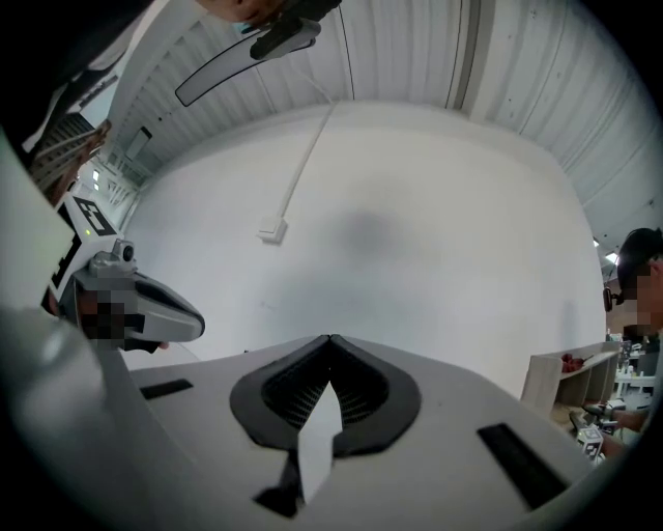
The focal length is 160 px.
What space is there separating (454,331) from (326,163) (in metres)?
0.799

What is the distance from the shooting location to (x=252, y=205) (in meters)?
0.648

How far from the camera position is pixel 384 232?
48.7 cm

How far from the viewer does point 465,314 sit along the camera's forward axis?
36.1 centimetres

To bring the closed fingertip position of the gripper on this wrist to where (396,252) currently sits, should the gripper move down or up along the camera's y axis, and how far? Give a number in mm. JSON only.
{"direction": "up", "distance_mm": 82}

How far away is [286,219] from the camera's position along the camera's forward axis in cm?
57.9

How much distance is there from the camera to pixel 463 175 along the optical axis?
50.1cm

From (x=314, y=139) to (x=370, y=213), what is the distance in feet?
1.968

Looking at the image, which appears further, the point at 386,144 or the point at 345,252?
the point at 386,144

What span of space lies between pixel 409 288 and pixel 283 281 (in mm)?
392

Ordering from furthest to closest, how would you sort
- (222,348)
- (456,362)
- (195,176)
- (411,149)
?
(195,176) > (411,149) > (222,348) > (456,362)

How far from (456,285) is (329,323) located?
0.394 meters

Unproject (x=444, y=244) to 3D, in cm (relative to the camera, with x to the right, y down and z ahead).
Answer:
(36.3, -5.6, 43.6)

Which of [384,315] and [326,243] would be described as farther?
[326,243]

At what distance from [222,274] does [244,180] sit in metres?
0.520

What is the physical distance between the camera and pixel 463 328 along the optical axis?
0.351 meters

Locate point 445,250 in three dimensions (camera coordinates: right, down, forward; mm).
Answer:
(361, -36, 430)

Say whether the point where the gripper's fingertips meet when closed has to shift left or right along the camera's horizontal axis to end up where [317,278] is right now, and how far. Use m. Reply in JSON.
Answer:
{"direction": "left", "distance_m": 0.037}

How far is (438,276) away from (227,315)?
2.387 ft

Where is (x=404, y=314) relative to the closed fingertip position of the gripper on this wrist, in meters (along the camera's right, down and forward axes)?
(0.209, 0.095, 0.294)

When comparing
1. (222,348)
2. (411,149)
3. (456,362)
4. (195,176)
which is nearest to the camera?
(456,362)

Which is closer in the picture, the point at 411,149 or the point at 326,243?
the point at 326,243

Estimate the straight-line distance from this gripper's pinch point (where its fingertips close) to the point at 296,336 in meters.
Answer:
0.382

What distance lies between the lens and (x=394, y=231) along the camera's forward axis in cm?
48.2

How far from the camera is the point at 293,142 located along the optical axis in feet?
2.514

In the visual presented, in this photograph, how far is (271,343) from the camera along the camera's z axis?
44.0 cm

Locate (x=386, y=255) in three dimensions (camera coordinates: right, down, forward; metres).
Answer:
(0.168, -0.019, 0.462)
